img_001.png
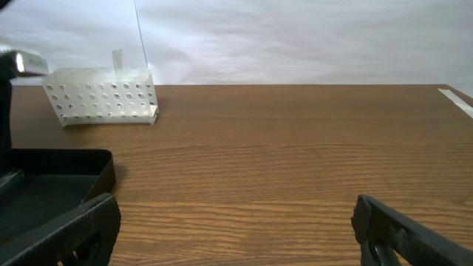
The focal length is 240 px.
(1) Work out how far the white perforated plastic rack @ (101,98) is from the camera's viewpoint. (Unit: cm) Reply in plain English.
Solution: The white perforated plastic rack @ (101,98) sits 43.6 centimeters from the camera.
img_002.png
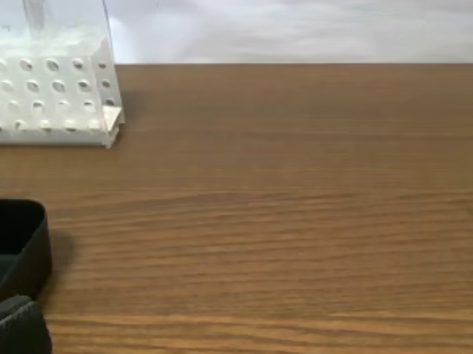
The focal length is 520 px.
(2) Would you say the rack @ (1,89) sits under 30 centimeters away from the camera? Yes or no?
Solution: No.
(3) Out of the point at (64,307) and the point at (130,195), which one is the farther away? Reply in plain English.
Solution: Out of the point at (64,307) and the point at (130,195), the one further from the camera is the point at (130,195).
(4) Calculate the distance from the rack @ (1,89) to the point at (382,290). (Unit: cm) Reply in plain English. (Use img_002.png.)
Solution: The estimated distance from the point at (382,290) to the rack @ (1,89) is 35.5 centimeters.
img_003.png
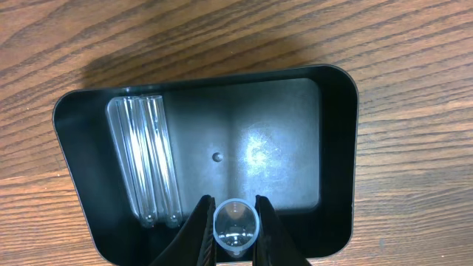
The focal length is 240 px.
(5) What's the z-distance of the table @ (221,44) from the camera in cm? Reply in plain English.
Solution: Looking through the camera, the table @ (221,44) is about 16.8 centimeters away.
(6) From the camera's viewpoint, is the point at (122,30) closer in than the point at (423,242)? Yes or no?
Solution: Yes.
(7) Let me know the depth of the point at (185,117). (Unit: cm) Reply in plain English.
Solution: Looking through the camera, the point at (185,117) is about 18.3 centimeters away.
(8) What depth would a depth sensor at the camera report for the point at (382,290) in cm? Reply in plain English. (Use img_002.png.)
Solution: From the lens, the point at (382,290) is about 31.9 centimeters away.
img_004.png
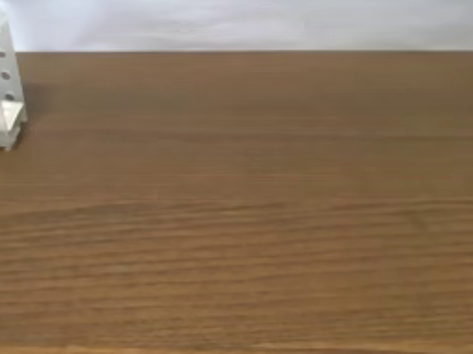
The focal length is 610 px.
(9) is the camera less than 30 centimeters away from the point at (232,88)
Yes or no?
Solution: No.
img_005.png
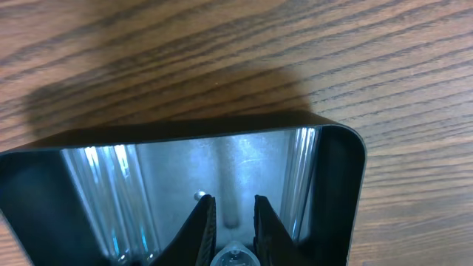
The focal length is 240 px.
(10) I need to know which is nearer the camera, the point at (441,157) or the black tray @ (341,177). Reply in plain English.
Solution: In the depth comparison of the point at (441,157) and the black tray @ (341,177), the closer one is the black tray @ (341,177).
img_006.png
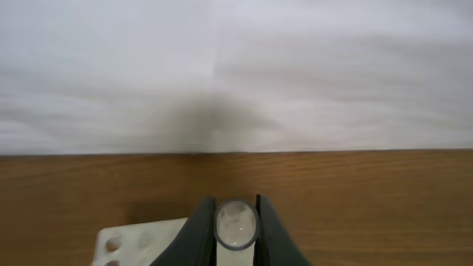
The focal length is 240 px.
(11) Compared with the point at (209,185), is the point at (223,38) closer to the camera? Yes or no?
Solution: Yes.
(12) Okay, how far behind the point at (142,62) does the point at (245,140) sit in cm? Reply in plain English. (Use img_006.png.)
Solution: Relative to the point at (142,62), the point at (245,140) is further back by 12.6 centimeters.
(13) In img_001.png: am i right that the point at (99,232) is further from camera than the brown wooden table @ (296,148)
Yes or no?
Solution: No.
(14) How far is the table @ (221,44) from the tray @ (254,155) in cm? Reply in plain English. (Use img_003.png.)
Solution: The tray @ (254,155) lies at a distance from the table @ (221,44) of about 8.5 centimeters.
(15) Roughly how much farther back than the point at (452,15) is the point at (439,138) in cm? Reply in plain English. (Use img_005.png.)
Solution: Relative to the camera, the point at (439,138) is deeper than the point at (452,15) by 3.2 centimeters.
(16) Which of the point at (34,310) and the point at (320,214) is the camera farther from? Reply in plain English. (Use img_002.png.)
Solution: Comparing how far the point at (34,310) and the point at (320,214) are from the camera, the farther is the point at (320,214).
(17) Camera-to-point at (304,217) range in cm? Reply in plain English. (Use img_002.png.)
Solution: The camera is separated from the point at (304,217) by 38.3 centimeters.
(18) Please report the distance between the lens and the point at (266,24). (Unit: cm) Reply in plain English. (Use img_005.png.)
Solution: The point at (266,24) lies at roughly 13.0 centimeters from the camera.
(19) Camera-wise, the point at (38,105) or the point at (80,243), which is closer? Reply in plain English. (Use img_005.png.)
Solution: Looking at the point at (38,105) and the point at (80,243), the camera sits closer to the point at (38,105).
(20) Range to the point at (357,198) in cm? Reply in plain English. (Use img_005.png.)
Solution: The point at (357,198) appears at a camera distance of 12.6 centimeters.
